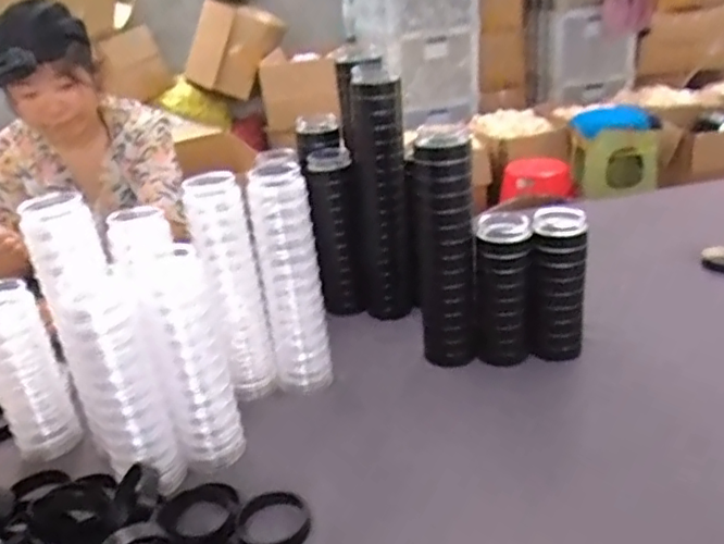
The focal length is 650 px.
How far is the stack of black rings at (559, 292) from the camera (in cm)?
80.8
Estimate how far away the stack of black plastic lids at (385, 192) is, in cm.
90.2
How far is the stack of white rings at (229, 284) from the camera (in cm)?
76.9
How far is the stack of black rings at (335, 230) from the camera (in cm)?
95.5
